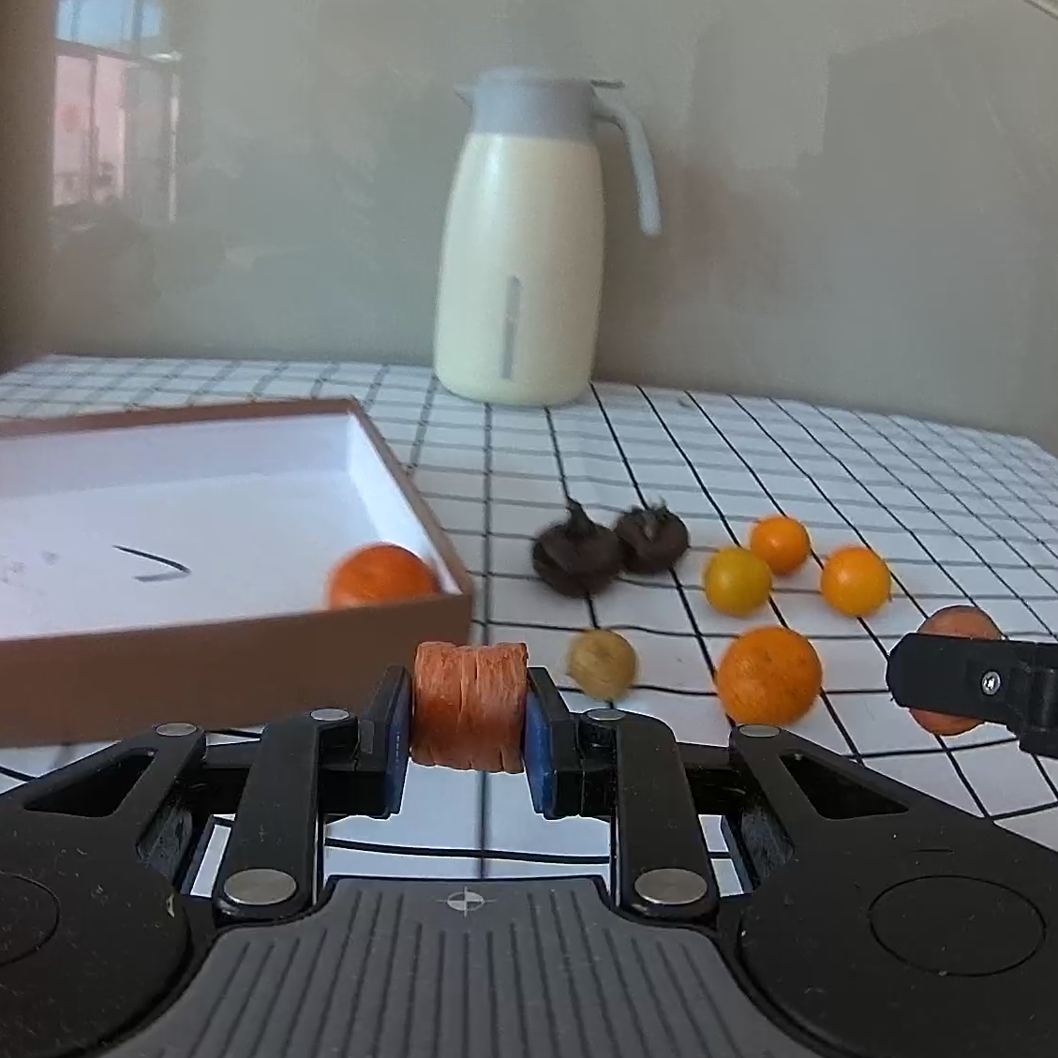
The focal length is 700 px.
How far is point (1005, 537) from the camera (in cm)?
40.1
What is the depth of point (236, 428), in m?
0.379
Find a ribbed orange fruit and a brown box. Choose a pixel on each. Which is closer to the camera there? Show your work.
Ribbed orange fruit: pixel (469, 705), depth ≈ 13.4 cm
Brown box: pixel (91, 674), depth ≈ 19.3 cm
Depths: 13.4 < 19.3
Answer: ribbed orange fruit
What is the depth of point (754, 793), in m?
0.080
